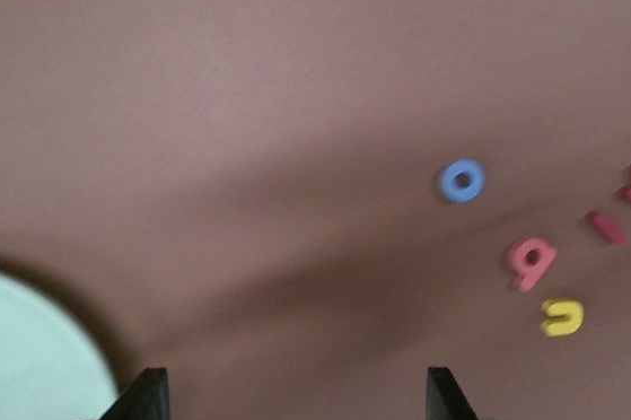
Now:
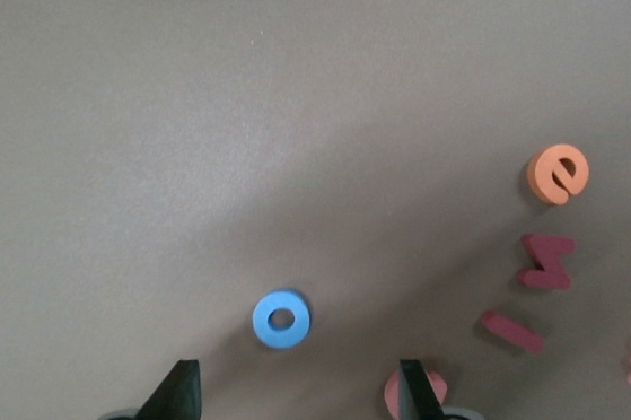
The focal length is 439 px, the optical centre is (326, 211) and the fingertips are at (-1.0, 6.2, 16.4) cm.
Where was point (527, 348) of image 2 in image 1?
[614, 241]
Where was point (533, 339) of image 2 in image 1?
[621, 235]
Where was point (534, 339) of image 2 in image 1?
[622, 235]
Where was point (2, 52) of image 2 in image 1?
out of view
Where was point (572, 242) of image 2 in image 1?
out of view
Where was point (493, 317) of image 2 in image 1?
[596, 216]
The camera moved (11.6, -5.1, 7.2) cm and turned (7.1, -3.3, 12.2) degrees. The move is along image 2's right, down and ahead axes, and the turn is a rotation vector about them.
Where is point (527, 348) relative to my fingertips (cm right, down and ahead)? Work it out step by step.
Same point in image 1: (614, 241)
Lens distortion: small
Without the rotation = (614, 241) rotated by (-7.1, 3.3, -12.2) degrees = (660, 230)
Shift in x = 660 - 527 = 133 px
Pixels from centre = 660 - 326 = 334 px
Depth = (focal length · move right - pixels from centre · move ahead) / shift = (439 · 11.6 - 334 · 7.2) / 133 = (5092.4 - 2404.8) / 133 = 2687.6 / 133 = 20.2 cm
Right of the camera ≈ 9.4 cm
Down from the camera ≈ 6.4 cm
Offset = (right, down, depth) - fingertips = (9.4, 6.4, 20.2) - (-1.0, 6.2, 16.4) = (10.4, 0.2, 3.8) cm
Between the fingers? no
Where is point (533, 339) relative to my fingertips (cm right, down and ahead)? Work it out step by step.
Same point in image 1: (621, 235)
Lens distortion: small
Without the rotation = (621, 235) rotated by (-7.1, 3.3, -12.2) degrees = (665, 223)
Shift in x = 665 - 533 = 132 px
Pixels from centre = 665 - 326 = 339 px
Depth = (focal length · move right - pixels from centre · move ahead) / shift = (439 · 11.6 - 339 · 7.2) / 132 = (5092.4 - 2440.8) / 132 = 2651.6 / 132 = 20.1 cm
Right of the camera = (x - centre x) · depth / focal length = (533 - 326) · 20.1 / 439 = 9.5 cm
Down from the camera = (y - centre y) · depth / focal length = (339 - 211) · 20.1 / 439 = 5.9 cm
Offset = (right, down, depth) - fingertips = (9.5, 5.9, 20.1) - (-1.0, 6.2, 16.4) = (10.5, -0.3, 3.7) cm
Between the fingers? no
